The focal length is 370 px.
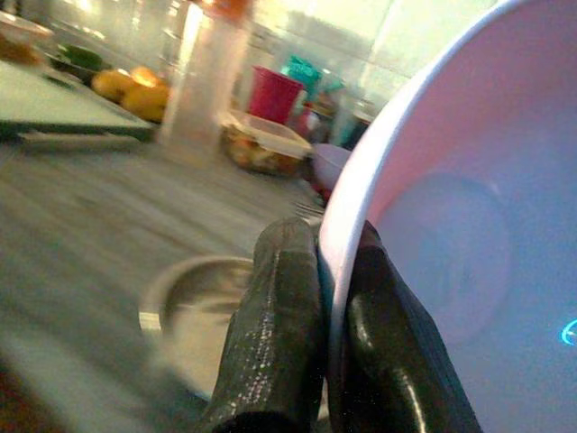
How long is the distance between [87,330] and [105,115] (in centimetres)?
40.6

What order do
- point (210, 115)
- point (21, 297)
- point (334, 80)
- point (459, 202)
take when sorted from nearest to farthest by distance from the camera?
point (459, 202), point (21, 297), point (210, 115), point (334, 80)

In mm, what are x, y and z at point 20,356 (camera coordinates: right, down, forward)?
(-131, 71, 177)

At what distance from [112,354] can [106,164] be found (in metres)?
0.280

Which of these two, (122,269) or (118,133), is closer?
(122,269)

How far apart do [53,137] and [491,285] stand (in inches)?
17.36

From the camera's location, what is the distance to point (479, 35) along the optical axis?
68mm

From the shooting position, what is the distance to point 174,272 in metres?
0.232

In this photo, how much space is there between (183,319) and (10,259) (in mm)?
122

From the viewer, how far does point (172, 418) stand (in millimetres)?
172

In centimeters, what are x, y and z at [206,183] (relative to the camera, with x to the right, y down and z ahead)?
(-10.5, -3.7, 47.0)

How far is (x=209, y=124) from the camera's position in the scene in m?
0.503

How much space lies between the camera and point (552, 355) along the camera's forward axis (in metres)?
0.139

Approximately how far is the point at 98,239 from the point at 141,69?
0.549 m

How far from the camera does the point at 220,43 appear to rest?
1.532 feet

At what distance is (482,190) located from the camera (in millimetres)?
130

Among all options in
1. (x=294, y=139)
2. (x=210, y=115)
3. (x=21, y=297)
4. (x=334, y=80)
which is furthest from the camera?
(x=334, y=80)

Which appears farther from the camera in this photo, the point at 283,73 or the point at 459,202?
the point at 283,73

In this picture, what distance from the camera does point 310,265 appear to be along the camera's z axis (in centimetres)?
6.7

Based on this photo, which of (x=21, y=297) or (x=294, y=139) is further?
(x=294, y=139)

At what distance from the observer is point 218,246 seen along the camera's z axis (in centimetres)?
33.3

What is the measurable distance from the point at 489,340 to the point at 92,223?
0.290 m

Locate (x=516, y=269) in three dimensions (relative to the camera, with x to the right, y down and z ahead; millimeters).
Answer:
(87, 22, 137)
